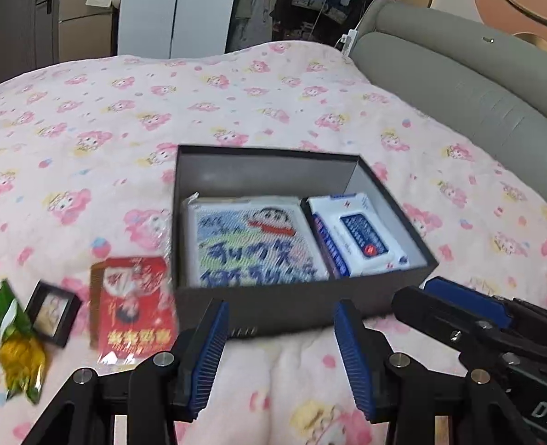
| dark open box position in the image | (290, 307) |
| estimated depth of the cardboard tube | No cardboard tube visible |
